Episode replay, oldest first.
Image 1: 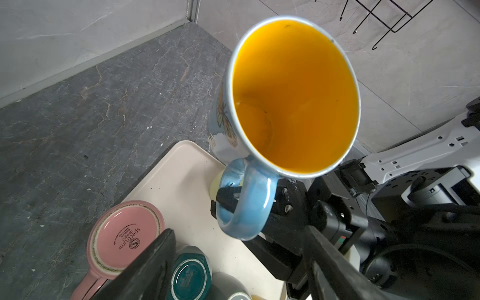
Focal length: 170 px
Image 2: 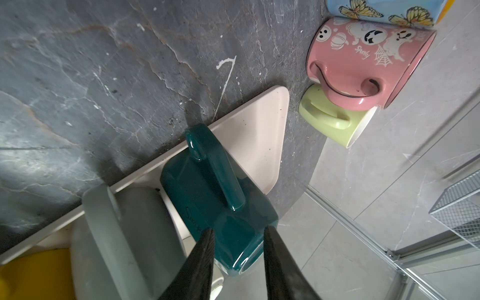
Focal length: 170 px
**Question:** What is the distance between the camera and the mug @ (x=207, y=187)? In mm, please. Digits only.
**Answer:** 149

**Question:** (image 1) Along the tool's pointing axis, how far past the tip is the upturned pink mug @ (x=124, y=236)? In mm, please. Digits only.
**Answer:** 84

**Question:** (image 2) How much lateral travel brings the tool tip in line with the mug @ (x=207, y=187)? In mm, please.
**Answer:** left by 27

